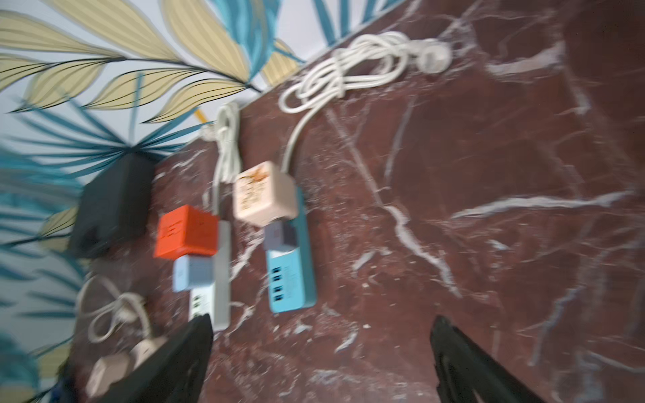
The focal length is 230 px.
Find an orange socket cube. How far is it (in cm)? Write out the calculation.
Location: (186, 230)
Endpoints: (185, 254), (189, 206)
Size in pixels = √((189 - 185)² + (254 - 206)²) = 48 px
Physical size ≈ 6.4 cm
Depth = focal length · physical size / size in pixels = 230 · 6.4 / 48 = 30.7 cm
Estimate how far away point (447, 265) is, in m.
0.234
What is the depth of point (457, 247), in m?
0.235
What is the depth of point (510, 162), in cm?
23.3
